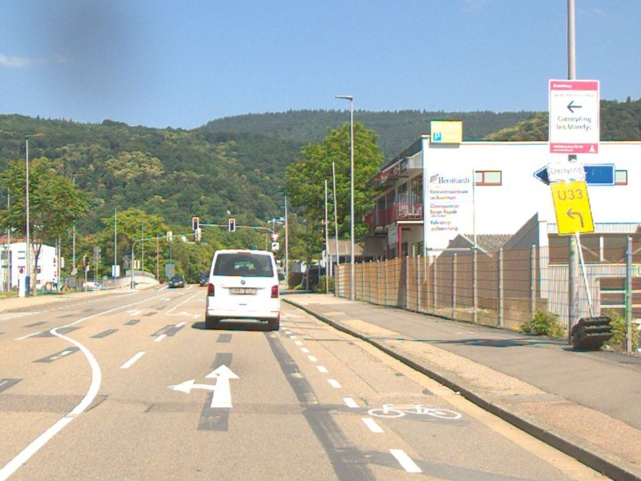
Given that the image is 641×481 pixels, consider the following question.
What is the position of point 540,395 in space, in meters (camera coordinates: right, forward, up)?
(2.70, 13.16, -1.81)

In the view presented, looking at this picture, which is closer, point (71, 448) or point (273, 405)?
point (71, 448)

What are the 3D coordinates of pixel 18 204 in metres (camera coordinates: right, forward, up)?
(-19.69, 68.89, 2.24)

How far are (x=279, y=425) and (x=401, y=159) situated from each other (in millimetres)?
61798

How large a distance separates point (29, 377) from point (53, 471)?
7761 millimetres

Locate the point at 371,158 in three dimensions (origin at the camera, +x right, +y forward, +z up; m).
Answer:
(3.53, 73.99, 5.37)

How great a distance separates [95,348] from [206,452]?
13048mm

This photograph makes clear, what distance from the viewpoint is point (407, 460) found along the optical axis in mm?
9084

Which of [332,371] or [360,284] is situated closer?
[332,371]

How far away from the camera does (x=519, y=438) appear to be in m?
10.6

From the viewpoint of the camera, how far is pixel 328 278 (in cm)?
7322

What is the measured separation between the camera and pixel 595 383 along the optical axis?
13600 mm

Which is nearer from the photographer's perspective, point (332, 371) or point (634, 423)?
point (634, 423)

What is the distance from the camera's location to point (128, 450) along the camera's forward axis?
9279 mm

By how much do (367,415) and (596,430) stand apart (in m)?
2.81

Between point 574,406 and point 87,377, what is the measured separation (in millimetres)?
7260

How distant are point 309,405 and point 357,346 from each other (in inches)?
413

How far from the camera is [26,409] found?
479 inches

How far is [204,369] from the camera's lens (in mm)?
17210

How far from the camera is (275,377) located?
16.3 metres

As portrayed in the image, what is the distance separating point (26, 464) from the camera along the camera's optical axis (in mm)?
8498

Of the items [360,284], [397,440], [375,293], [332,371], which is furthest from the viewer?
[360,284]

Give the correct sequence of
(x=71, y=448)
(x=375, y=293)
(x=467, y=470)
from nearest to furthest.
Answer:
(x=467, y=470), (x=71, y=448), (x=375, y=293)
